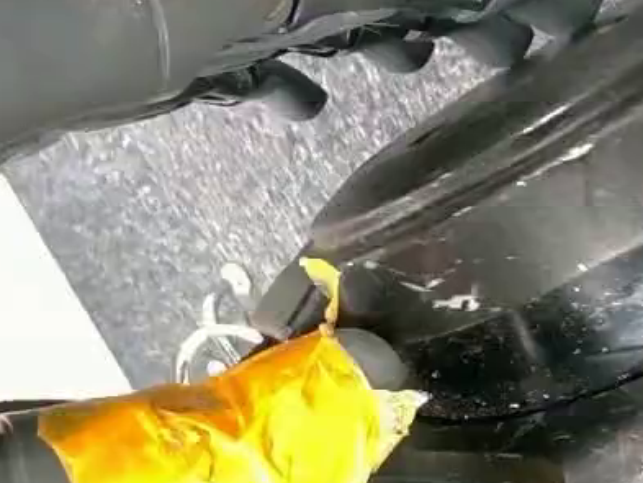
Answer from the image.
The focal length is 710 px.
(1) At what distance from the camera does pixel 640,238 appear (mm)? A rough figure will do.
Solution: About 83 millimetres
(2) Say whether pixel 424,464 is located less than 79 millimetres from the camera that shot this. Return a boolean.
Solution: False
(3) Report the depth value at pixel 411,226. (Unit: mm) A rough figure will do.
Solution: About 96 millimetres
